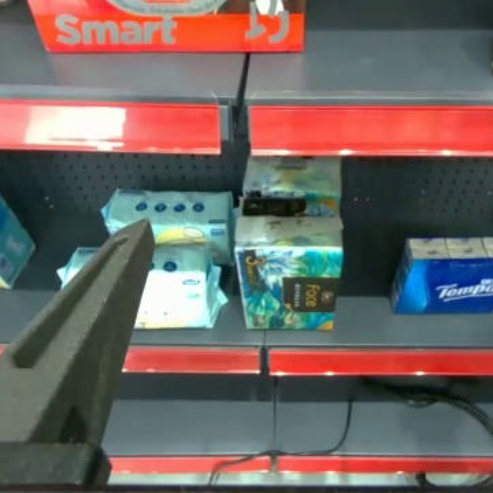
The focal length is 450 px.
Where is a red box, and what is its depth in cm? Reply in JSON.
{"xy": [85, 26], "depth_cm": 39.3}
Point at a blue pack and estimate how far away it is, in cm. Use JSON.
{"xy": [451, 281], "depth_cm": 63.2}
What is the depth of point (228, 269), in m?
0.730
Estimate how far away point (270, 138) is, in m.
0.367
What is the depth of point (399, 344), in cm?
66.3
